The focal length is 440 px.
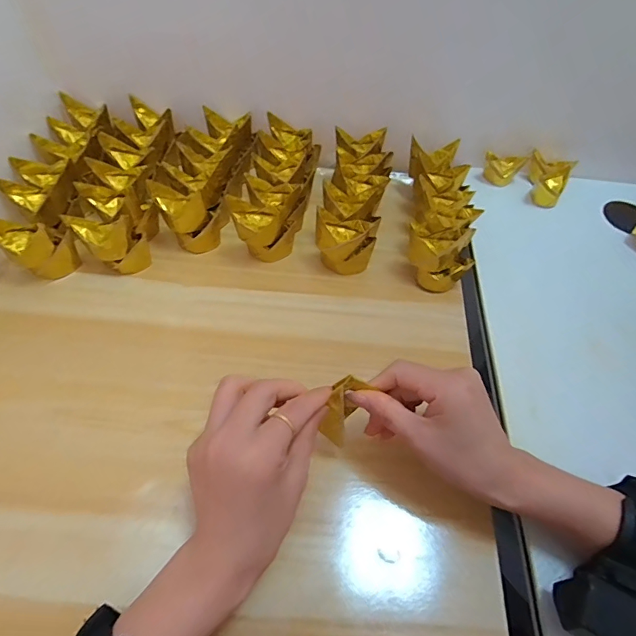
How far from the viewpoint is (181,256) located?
0.46m

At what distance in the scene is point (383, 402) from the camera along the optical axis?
29.3cm

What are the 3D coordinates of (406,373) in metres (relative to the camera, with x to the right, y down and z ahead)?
(0.058, 0.036, 0.292)

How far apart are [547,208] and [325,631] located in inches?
18.99

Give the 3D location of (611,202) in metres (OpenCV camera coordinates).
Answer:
(0.358, -0.140, 0.533)

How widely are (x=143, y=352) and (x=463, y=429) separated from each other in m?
0.27

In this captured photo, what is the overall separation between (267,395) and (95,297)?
24.2 cm

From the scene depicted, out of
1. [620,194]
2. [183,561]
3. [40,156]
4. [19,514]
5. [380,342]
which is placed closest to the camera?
[183,561]

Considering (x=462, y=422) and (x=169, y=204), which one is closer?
(x=462, y=422)

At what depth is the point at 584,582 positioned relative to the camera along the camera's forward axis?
0.26 metres

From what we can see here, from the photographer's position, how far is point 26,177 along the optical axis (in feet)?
1.45

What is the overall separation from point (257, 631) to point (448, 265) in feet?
1.11

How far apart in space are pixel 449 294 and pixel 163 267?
0.29 metres

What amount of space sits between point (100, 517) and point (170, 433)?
0.07 m

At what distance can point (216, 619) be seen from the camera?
24.2cm

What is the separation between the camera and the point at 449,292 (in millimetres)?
449

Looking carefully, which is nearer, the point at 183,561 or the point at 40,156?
the point at 183,561

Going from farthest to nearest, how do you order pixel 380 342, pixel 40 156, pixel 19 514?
pixel 40 156, pixel 380 342, pixel 19 514

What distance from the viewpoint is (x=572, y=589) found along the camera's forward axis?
264 mm

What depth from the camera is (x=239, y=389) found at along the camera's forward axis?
0.28 meters

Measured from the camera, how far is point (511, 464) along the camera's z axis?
11.11 inches

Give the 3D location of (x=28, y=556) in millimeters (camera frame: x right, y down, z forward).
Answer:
(-193, 159, 299)
